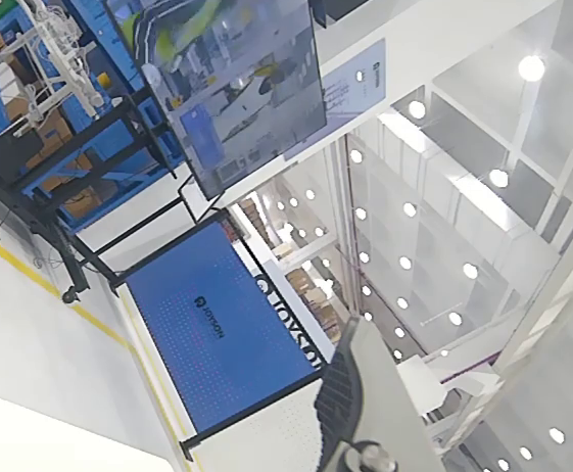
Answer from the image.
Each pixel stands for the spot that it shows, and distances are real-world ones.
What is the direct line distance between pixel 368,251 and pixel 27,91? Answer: about 510.5 centimeters
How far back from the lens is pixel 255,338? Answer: about 352.5 centimeters
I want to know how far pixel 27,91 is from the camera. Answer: about 252.2 centimeters
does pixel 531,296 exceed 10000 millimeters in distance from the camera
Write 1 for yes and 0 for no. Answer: 0
